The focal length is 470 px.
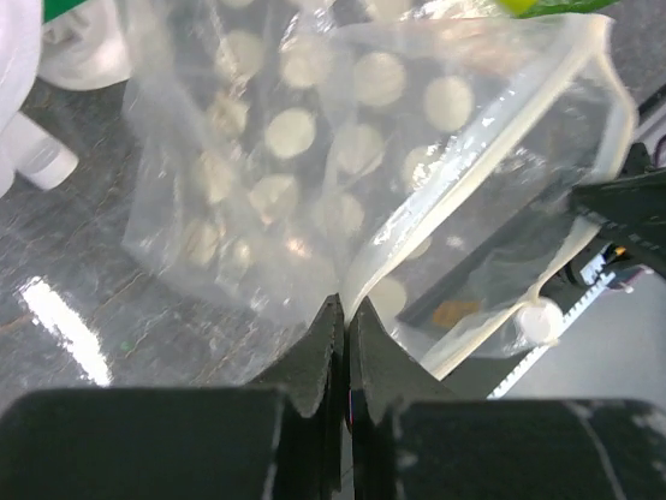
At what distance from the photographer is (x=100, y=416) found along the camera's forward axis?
33 mm

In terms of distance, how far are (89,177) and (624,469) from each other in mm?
361

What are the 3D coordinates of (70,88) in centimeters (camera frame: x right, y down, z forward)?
(-17.8, -11.0, 32.3)

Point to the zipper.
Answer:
[494, 155]

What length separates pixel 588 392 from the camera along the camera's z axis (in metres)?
0.539

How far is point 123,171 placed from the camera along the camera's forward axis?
1.115 feet

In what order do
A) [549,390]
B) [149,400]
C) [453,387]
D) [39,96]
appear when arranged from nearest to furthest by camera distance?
1. [149,400]
2. [39,96]
3. [453,387]
4. [549,390]

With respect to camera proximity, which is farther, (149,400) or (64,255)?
(64,255)

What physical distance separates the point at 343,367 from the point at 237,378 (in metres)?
0.305

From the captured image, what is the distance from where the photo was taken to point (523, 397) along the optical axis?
51.4cm

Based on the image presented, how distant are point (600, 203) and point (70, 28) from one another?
1.073ft

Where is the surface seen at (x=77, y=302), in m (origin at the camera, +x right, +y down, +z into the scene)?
(-0.177, 0.036, 0.332)

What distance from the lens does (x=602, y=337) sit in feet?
1.790

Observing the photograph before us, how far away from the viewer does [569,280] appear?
0.512 meters

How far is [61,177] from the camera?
0.987ft

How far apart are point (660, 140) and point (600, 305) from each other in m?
0.215

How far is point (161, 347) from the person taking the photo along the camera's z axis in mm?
355

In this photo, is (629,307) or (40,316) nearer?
(40,316)
